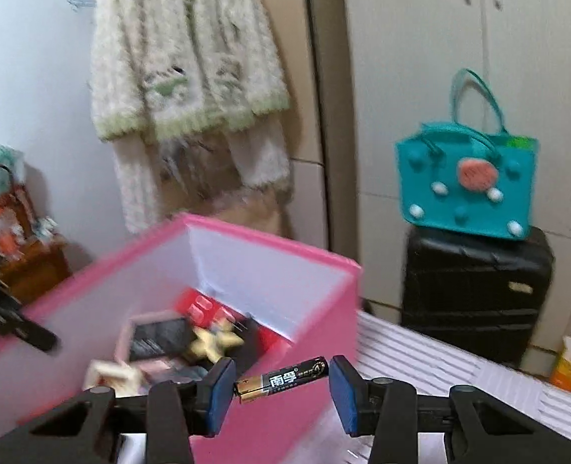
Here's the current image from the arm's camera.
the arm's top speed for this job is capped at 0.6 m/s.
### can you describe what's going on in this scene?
a dark gripper is reaching in at the bottom of the view, near a big open bin with pink outer sides and a pale inside that holds a jumble of items. behind it there's a teal bag with pom-pom-like balls sitting on a black case, and pale lacy fabric hangs at the upper left. the floor looks like white planks.

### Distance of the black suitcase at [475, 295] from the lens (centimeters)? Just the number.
75.5

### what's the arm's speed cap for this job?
the arm's speed is capped at 0.6 m/s.

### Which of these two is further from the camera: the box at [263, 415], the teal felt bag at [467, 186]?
teal felt bag

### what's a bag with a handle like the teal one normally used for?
it's normally used for carrying small personal things around.

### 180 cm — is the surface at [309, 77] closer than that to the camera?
Yes

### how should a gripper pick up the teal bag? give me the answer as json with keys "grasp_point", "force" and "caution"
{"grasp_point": "top handle", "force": "gentle", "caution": "lift straight up and avoid tugging on the round decorations"}

